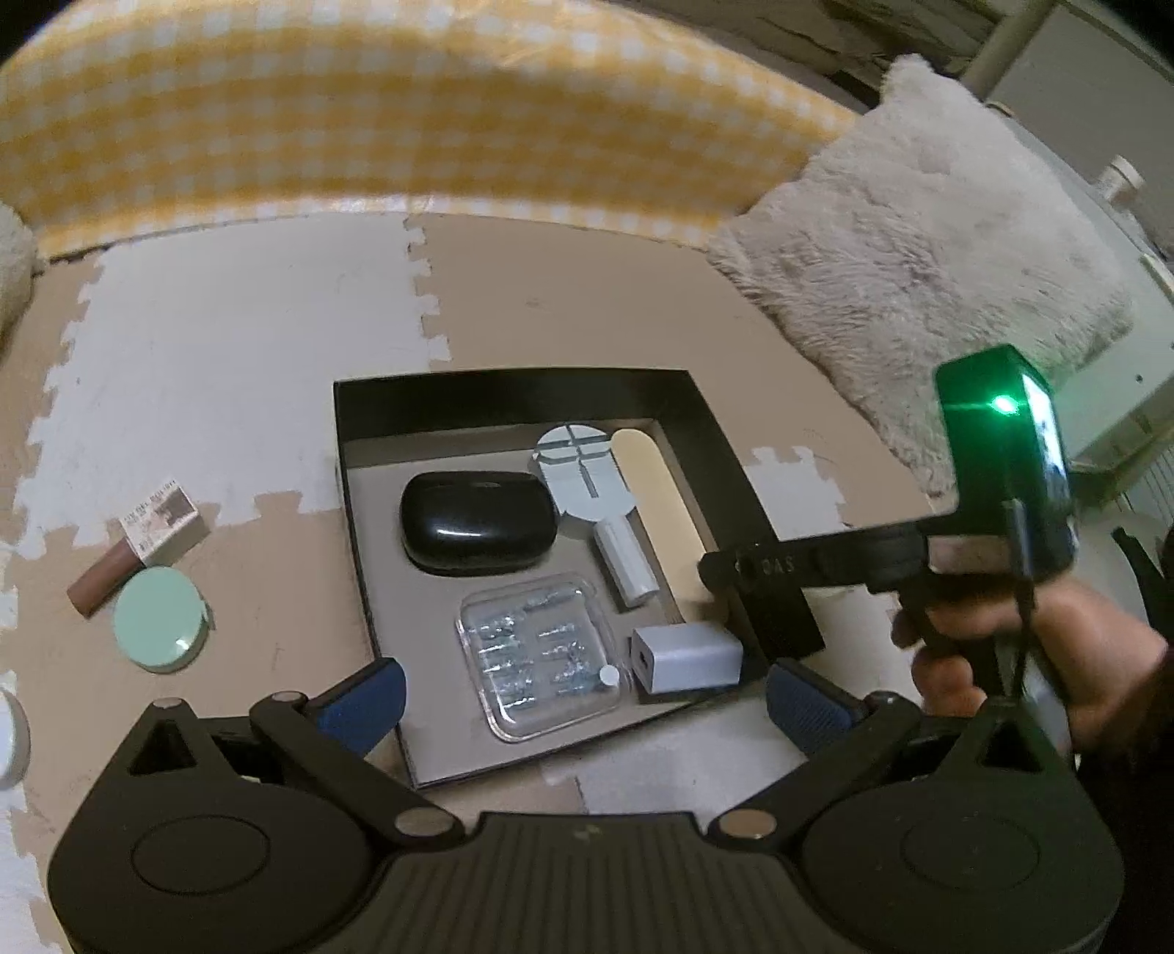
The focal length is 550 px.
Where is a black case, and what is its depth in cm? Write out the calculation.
Position in the image: (475, 521)
Endpoints: (400, 523), (558, 523)
Apparent size = 558 - 400 = 158 px
True size: about 8.0 cm
Distance = focal length * true size / apparent size = 550 * 8.0 / 158 = 27.8 cm
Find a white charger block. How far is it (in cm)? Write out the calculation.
Position in the image: (686, 654)
Endpoints: (631, 662), (743, 650)
Apparent size = sqrt((743 - 631)^2 + (662 - 650)^2) = 113 px
True size: about 5.6 cm
Distance = focal length * true size / apparent size = 550 * 5.6 / 113 = 27.3 cm
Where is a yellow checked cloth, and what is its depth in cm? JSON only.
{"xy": [366, 132], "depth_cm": 32.2}
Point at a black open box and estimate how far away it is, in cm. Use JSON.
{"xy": [513, 386], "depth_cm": 27.5}
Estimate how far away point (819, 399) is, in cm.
48.3
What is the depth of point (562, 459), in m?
0.309
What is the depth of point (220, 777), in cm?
6.1
